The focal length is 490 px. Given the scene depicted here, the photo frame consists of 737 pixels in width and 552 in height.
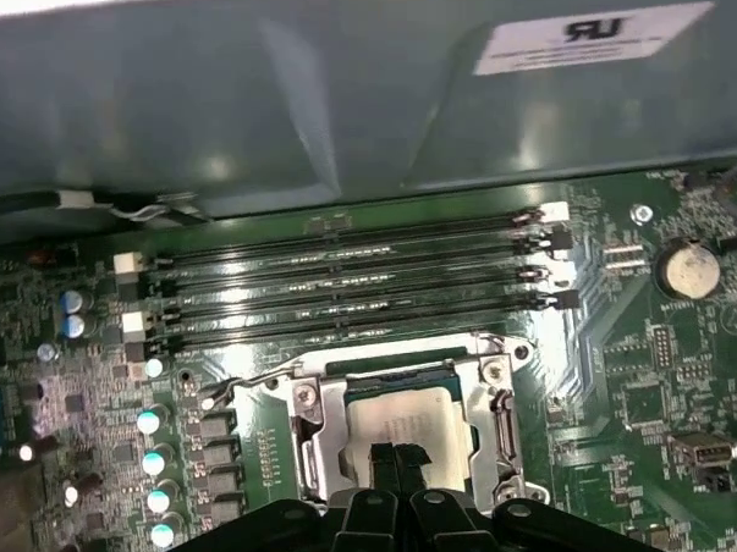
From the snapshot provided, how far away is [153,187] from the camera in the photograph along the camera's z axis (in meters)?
0.14

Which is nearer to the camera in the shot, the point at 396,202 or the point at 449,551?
the point at 449,551

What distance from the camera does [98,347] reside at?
7.06 inches

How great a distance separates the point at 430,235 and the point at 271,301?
64mm

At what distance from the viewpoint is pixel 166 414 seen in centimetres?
17.9

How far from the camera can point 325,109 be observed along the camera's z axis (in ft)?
0.30

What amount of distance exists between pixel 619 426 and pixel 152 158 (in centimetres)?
18.4

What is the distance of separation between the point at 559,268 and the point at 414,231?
0.171 ft

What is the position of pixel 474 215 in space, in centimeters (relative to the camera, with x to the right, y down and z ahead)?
(4.0, -2.3, 18.1)

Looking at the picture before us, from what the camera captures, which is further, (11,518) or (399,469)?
(11,518)

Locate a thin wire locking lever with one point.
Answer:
(252, 382)

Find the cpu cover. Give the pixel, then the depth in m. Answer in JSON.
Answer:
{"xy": [304, 432], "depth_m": 0.181}

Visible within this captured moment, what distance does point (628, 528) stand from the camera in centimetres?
18.3

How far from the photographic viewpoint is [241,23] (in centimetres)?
6.1

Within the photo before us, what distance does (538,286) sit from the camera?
6.99 inches

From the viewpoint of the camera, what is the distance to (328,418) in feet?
0.56

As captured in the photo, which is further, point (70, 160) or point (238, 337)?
point (238, 337)

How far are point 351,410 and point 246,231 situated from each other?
0.08 meters

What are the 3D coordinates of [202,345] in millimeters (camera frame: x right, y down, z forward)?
(-61, 26, 179)
